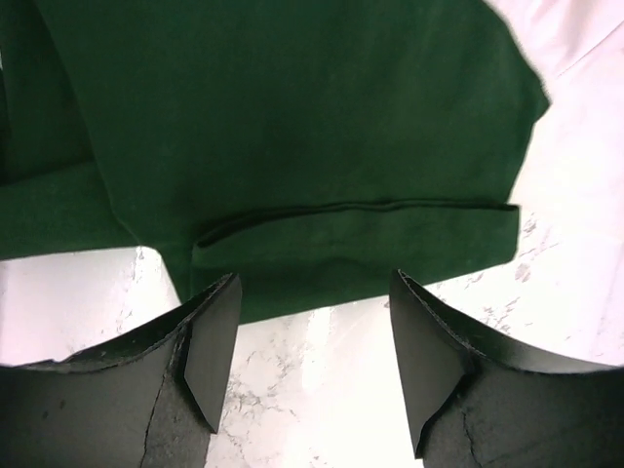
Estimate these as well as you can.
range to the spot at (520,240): 24.6 cm
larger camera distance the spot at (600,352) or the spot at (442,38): The spot at (600,352)
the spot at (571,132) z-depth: 24.0 cm
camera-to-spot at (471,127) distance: 20.5 cm
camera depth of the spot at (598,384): 4.1 cm
